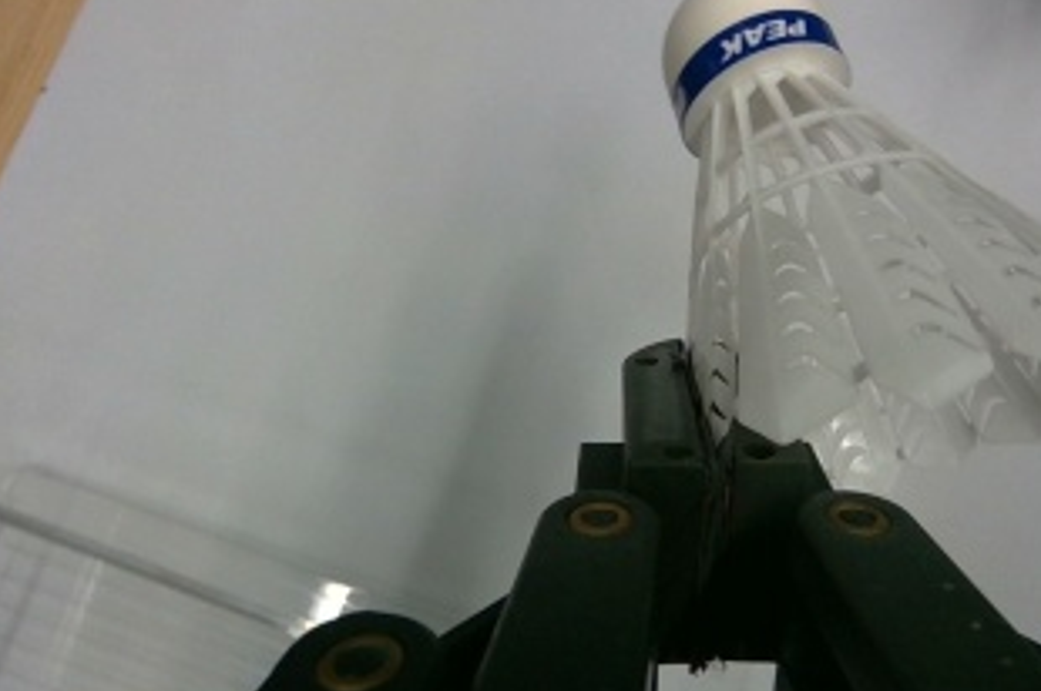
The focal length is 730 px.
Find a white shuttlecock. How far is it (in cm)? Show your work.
Pixel: (891, 253)
Opposite edges: (713, 431), (948, 169)
Span in the image = sqrt((948 - 713)**2 + (431 - 169)**2) = 352 px
Actual span ~ 4.2 cm
Distance = focal length * actual span / span in the image = 730 * 4.2 / 352 = 8.7 cm
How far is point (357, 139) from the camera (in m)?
0.295
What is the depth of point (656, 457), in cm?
8.4
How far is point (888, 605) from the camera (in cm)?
6.2
